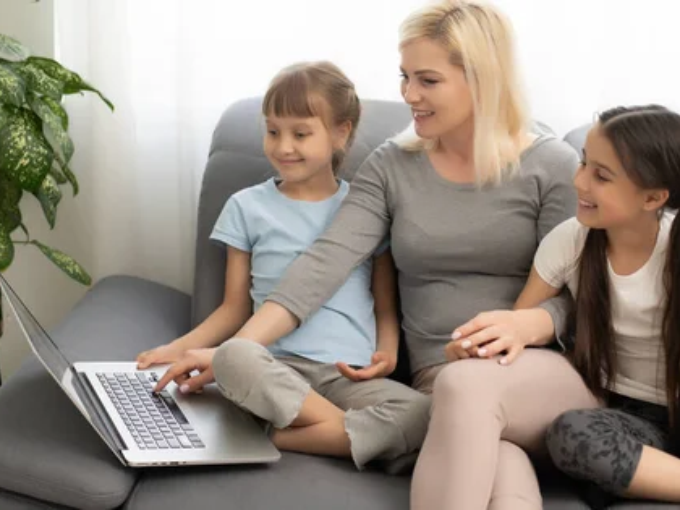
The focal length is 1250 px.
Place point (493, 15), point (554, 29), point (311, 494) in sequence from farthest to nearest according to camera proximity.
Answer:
point (554, 29) > point (493, 15) > point (311, 494)

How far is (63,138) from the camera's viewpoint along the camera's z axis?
229 centimetres

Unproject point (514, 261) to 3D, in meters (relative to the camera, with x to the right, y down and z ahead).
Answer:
(0.30, 0.01, 2.13)

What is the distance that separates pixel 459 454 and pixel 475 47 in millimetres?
708

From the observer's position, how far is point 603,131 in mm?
1911

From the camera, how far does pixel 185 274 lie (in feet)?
8.73

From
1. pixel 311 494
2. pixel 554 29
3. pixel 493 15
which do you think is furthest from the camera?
pixel 554 29

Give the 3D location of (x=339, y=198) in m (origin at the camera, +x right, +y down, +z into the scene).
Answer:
(0.00, -0.10, 2.27)

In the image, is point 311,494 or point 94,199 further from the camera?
point 94,199

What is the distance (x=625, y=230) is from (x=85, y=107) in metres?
1.21

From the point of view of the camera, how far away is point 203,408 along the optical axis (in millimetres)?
1989

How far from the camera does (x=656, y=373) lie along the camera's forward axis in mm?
1958

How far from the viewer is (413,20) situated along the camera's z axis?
2.09 metres

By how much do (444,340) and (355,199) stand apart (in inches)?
11.5

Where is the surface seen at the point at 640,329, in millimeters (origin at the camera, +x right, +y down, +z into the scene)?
(474, 117, 1965)

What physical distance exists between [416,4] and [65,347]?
996 millimetres

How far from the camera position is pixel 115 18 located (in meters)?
2.48

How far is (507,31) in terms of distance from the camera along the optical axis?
2.11 m

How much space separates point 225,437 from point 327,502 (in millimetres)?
209

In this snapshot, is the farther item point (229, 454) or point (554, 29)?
point (554, 29)

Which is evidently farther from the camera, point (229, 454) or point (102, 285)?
point (102, 285)

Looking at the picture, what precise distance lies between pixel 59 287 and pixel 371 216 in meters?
0.90

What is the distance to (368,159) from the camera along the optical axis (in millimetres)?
2229
